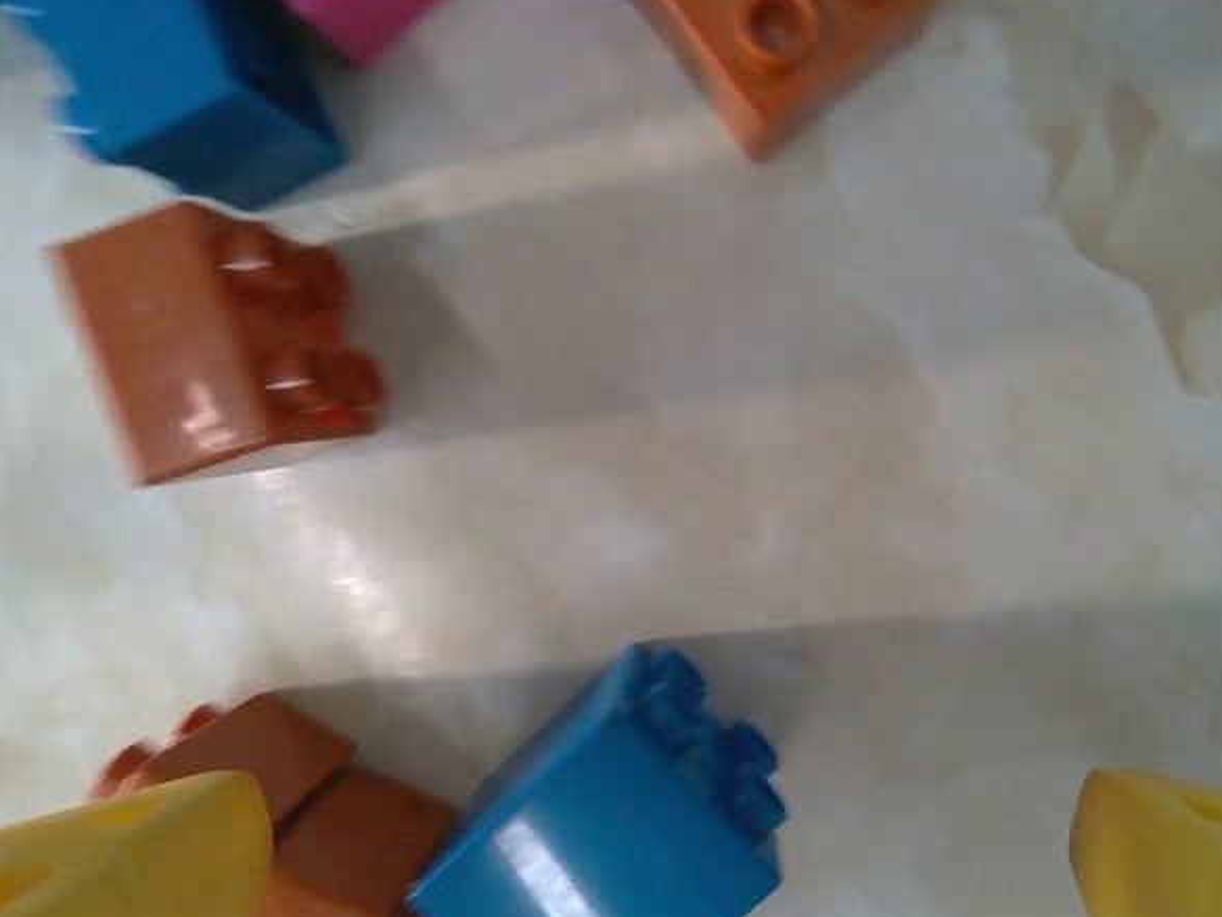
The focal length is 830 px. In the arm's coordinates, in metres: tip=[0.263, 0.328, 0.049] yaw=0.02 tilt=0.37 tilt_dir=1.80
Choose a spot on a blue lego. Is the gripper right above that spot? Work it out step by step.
Blue lego: pixel (614, 848)
Where the gripper would land: (679, 777)
Error right in the image ≈ -0.009 m
Error up in the image ≈ -0.010 m
Image right, in the arm's axes = (cos(yaw), sin(yaw)) = (cos(0.02), sin(0.02)) = (1.000, 0.020)
Image up, in the arm's axes = (-sin(yaw), cos(yaw)) = (-0.020, 1.000)
Move = error right × image right + error up × image up = -0.009 × (1.000, 0.020) + (-0.010) × (-0.020, 1.000) = (-0.009, -0.010) m
Goal = tip + move = (0.263, 0.328) + (-0.009, -0.010) = (0.254, 0.318) m
Distance to move = √((-0.009)² + (-0.010)²) = 0.013 m
Lined up (within 0.02 m)? 0.013 < 0.02, so yes
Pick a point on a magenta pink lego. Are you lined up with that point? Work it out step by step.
Magenta pink lego: pixel (363, 24)
Where the gripper would land: (679, 777)
Error right in the image ≈ -0.047 m
Error up in the image ≈ 0.101 m
Image right, in the arm's axes = (cos(yaw), sin(yaw)) = (cos(0.02), sin(0.02)) = (1.000, 0.020)
Image up, in the arm's axes = (-sin(yaw), cos(yaw)) = (-0.020, 1.000)
Move = error right × image right + error up × image up = -0.047 × (1.000, 0.020) + 0.101 × (-0.020, 1.000) = (-0.049, 0.100) m
Goal = tip + move = (0.263, 0.328) + (-0.049, 0.100) = (0.214, 0.428) m
Distance to move = √((-0.049)² + 0.100²) = 0.111 m
Lined up (within 0.02 m)? 0.111 ≥ 0.02, so no
